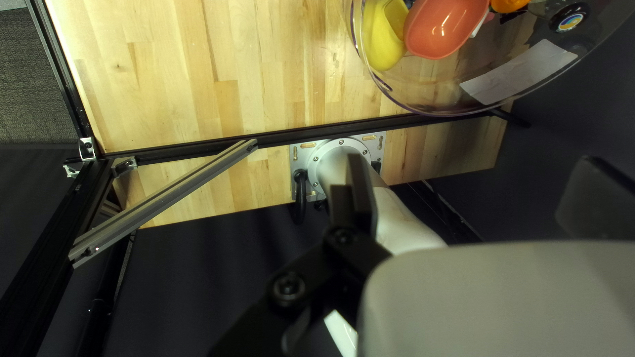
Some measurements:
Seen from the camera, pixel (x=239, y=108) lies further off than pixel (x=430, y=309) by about 50 centimeters.
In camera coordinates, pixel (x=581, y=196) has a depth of 13 centimeters.
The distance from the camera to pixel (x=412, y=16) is 39 centimeters.
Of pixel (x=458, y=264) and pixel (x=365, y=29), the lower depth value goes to pixel (x=458, y=264).
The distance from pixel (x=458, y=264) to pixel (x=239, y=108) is 53 centimeters.
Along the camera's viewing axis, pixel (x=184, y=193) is 48 centimeters out.
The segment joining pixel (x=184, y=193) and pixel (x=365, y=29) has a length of 31 centimeters.
